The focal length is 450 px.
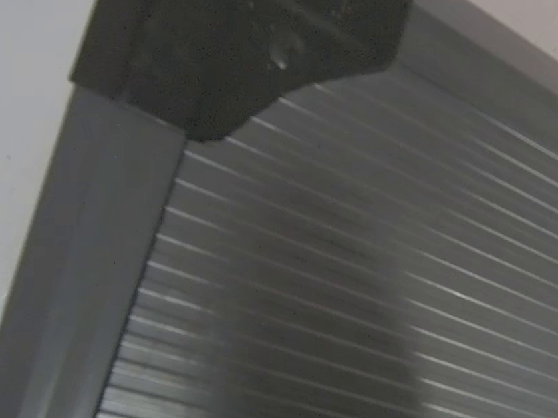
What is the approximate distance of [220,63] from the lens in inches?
3.40

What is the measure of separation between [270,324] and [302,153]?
0.03 meters

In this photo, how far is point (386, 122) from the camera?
0.300 feet

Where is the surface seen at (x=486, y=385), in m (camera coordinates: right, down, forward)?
(0.050, 0.040, 0.098)

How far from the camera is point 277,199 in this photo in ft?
0.30

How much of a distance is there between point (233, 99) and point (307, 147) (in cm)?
1.6

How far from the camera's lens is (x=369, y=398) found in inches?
3.80

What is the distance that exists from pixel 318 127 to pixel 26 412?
0.231ft

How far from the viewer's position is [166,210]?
0.09 metres

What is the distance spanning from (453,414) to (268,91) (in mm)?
79

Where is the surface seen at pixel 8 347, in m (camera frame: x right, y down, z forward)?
(-0.045, 0.023, 0.089)

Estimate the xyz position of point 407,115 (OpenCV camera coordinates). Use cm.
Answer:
(2.7, -1.8, 9.2)

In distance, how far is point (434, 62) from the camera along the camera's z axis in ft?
0.30

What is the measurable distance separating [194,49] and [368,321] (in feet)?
0.20

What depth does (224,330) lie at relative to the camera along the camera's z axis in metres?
0.09

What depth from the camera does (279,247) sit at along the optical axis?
0.09 meters

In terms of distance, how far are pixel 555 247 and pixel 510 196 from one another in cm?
1.8

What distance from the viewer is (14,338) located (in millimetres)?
89
